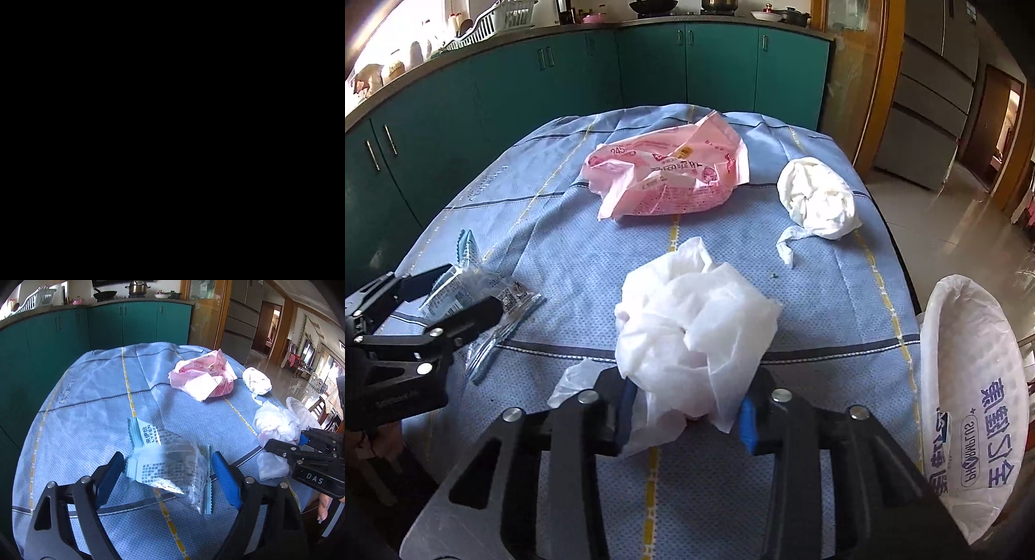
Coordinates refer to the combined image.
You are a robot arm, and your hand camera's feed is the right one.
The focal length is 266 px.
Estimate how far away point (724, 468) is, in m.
0.098
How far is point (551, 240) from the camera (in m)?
0.194
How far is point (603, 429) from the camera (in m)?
0.067
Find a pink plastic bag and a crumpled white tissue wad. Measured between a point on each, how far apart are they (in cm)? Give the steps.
Pink plastic bag: at (669, 171), depth ~ 18.4 cm
Crumpled white tissue wad: at (693, 327), depth ~ 8.7 cm
Offset across the image ~ 9.7 cm
Depth offset = 18.4 - 8.7 = 9.7 cm
Distance = sqrt(offset across the image**2 + depth offset**2) = sqrt(9.7**2 + 9.7**2) = 13.7 cm
